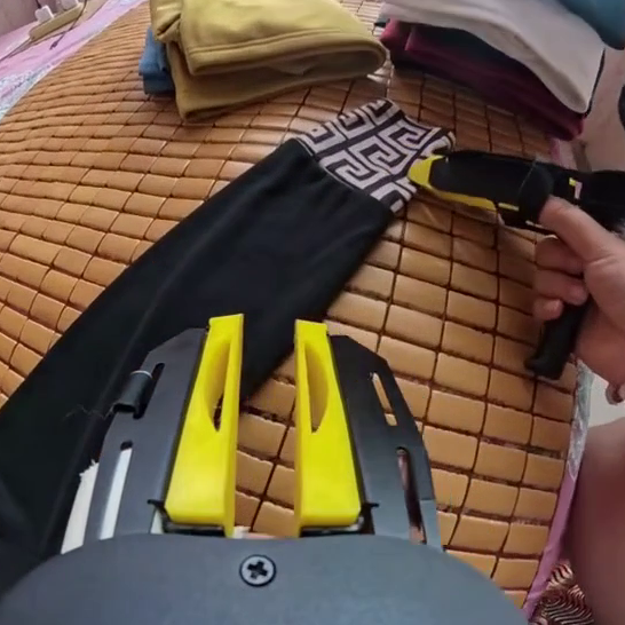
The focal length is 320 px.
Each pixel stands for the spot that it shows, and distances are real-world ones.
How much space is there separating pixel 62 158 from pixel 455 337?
528 millimetres

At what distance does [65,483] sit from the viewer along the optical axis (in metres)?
0.186

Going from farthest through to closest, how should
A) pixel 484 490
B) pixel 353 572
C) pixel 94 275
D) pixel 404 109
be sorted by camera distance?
pixel 404 109 > pixel 94 275 > pixel 484 490 > pixel 353 572

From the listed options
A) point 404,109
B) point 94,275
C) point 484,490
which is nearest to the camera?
point 484,490

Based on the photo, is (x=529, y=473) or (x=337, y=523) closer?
(x=337, y=523)

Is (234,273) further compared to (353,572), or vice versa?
(234,273)

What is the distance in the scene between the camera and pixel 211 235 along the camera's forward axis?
265 millimetres

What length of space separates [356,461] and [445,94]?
487 millimetres

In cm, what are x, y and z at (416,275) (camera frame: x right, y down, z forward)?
(8.9, -3.1, 26.9)

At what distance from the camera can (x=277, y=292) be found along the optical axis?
0.250m

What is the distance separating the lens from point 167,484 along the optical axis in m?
0.061

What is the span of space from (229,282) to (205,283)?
0.020 m

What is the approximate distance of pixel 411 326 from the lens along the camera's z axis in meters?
0.252

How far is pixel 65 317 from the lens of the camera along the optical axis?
251 millimetres

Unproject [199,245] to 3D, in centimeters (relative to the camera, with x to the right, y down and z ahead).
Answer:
(-9.5, -5.8, 26.1)

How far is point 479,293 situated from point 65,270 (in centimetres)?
40.0

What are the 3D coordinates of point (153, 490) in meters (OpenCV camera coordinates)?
(-0.034, 0.039, 0.058)

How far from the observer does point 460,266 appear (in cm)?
27.3

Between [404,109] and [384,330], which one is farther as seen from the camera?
[404,109]

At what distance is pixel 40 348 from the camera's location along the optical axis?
24.0 centimetres

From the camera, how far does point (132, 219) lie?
0.958 ft

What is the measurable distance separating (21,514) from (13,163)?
515 mm

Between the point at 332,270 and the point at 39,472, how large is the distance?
0.308 metres
